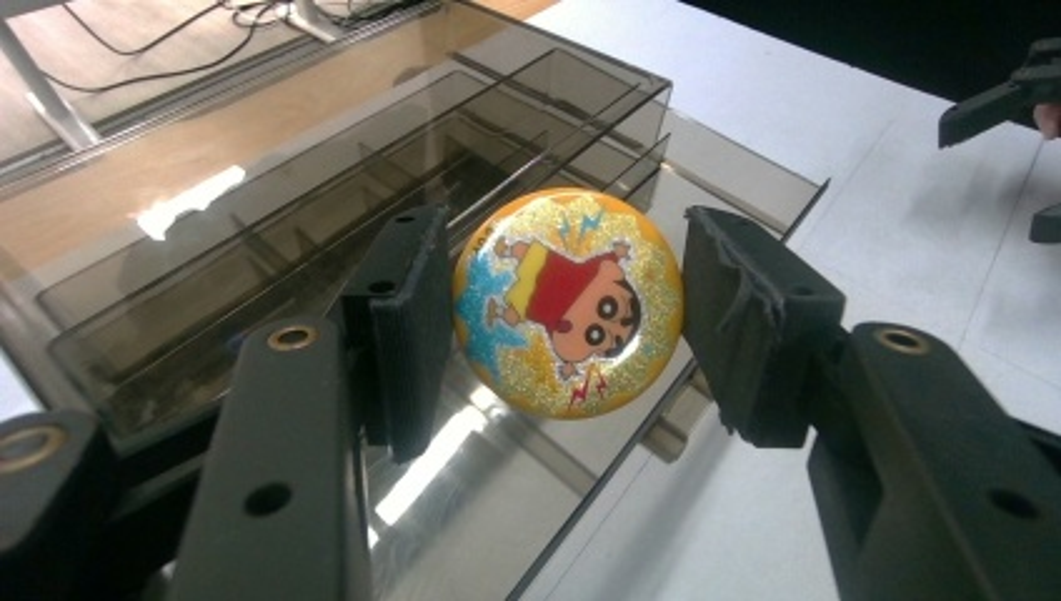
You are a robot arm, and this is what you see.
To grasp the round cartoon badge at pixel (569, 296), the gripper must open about 4.1 cm.
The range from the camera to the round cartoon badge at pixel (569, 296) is 9.5 cm.
